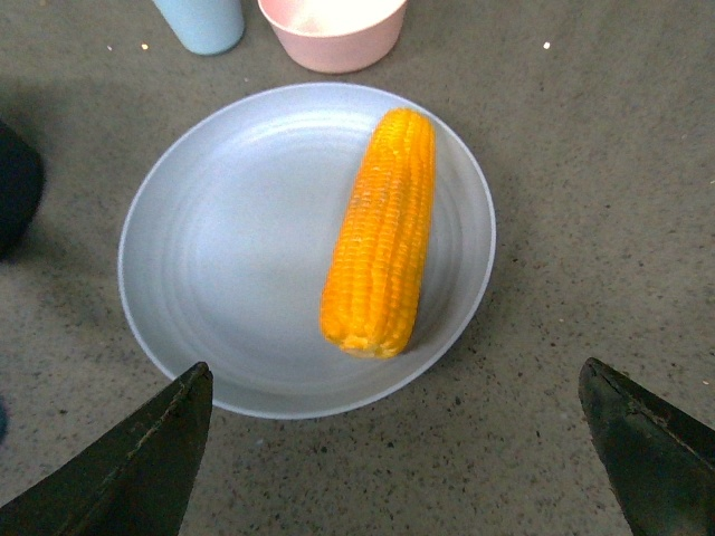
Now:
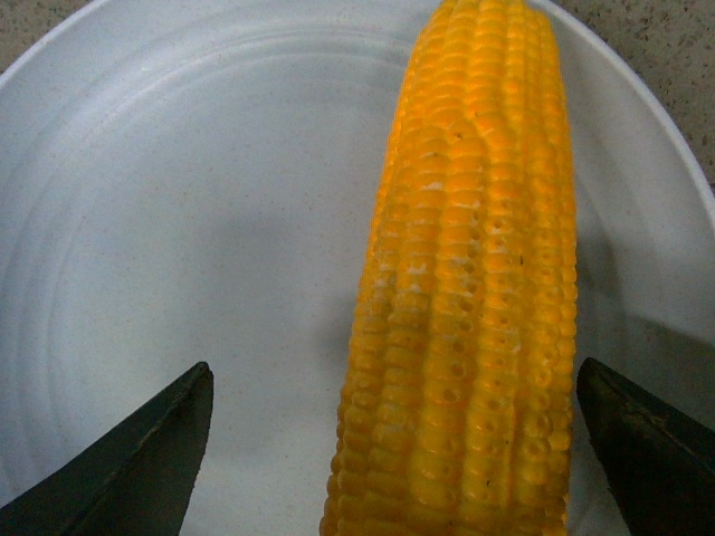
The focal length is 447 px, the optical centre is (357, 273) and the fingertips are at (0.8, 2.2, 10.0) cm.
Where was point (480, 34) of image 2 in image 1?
[398, 121]
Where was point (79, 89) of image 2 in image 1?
[222, 137]
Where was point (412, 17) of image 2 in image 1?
[377, 117]
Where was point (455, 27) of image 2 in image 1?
[390, 119]
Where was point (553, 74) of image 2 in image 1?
[426, 138]
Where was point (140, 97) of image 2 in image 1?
[248, 143]
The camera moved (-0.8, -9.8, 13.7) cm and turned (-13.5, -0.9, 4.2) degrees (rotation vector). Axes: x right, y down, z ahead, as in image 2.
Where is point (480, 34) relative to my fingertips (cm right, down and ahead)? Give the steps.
Same point in image 1: (398, 121)
Lens distortion: small
Without the rotation = (398, 121) rotated by (13.5, 0.9, -4.2) degrees = (394, -13)
Disparity in x = 394 - 480 = -86 px
Pixels from centre = 394 - 357 = 37 px
Depth = (focal length * move right - pixels from centre * move ahead) / disparity = (447 * (-0.8) - 37 * 13.7) / (-86) = (-357.6 - 506.9) / (-86) = -864.5 / (-86) = 10.1 cm
Right of the camera = (x - centre x) * depth / focal length = (480 - 357) * 10.1 / 447 = 2.8 cm
Down from the camera = (y - centre y) * depth / focal length = (34 - 273) * 10.1 / 447 = -5.4 cm
From the fingertips = (right, down, depth) - fingertips = (2.8, -5.4, 10.1) - (0.8, 2.2, 10.0) = (2.0, -7.6, 0.1) cm
If I closed now, would that point be between the fingertips? no
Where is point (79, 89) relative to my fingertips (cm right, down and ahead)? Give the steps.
Same point in image 1: (222, 137)
Lens distortion: small
Without the rotation = (222, 137) rotated by (13.5, 0.9, -4.2) degrees = (201, 23)
Disparity in x = 201 - 79 = 122 px
Pixels from centre = 201 - 357 = -156 px
Depth = (focal length * move right - pixels from centre * move ahead) / disparity = (447 * (-0.8) - (-156) * 13.7) / 122 = (-357.6 - (-2137.2)) / 122 = 1779.6 / 122 = 14.6 cm
Right of the camera ≈ -9.2 cm
Down from the camera ≈ -6.1 cm
From the fingertips = (right, down, depth) - fingertips = (-9.2, -6.1, 14.6) - (0.8, 2.2, 10.0) = (-10.0, -8.3, 4.6) cm
If I closed now, would that point be between the fingertips? no
